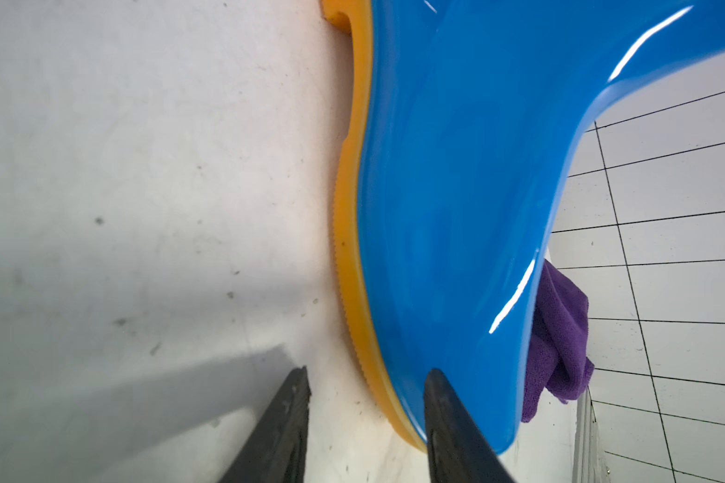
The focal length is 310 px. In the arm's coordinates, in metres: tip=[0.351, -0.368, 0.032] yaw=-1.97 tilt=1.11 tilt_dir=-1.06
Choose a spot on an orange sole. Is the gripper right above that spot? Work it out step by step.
Orange sole: pixel (349, 214)
Going straight down, the gripper lands at: (321, 376)
Offset right in the picture: about -0.006 m (measured parallel to the ground, though from here the point appears right of the landing spot)
Offset up in the picture: about 0.047 m
Picture right, in the arm's axes = (cos(yaw), sin(yaw)) = (cos(-1.97), sin(-1.97)) = (-0.389, -0.921)
Picture up, in the arm's axes = (-sin(yaw), cos(yaw)) = (0.921, -0.389)
Move = offset right * picture right + offset up * picture up = -0.006 * (-0.389, -0.921) + 0.047 * (0.921, -0.389) = (0.046, -0.013) m
Goal = tip + move = (0.351, -0.368) + (0.046, -0.013) = (0.397, -0.381) m
Length of the move = sqrt(0.046^2 + (-0.013)^2) = 0.048 m
Lined up (within 0.02 m)? 0.048 >= 0.02, so no
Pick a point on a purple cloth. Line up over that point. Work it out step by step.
Purple cloth: pixel (561, 340)
Going straight down, the gripper lands at: (321, 376)
Offset right in the picture: about 0.214 m
Offset up in the picture: about 0.000 m
Picture right, in the arm's axes = (cos(yaw), sin(yaw)) = (cos(-1.97), sin(-1.97)) = (-0.389, -0.921)
Picture up, in the arm's axes = (-sin(yaw), cos(yaw)) = (0.921, -0.389)
Move = offset right * picture right + offset up * picture up = 0.214 * (-0.389, -0.921) + 0.000 * (0.921, -0.389) = (-0.083, -0.197) m
Goal = tip + move = (0.351, -0.368) + (-0.083, -0.197) = (0.268, -0.565) m
Length of the move = sqrt((-0.083)^2 + (-0.197)^2) = 0.214 m
Lined up already (within 0.02 m)? 0.214 >= 0.02, so no
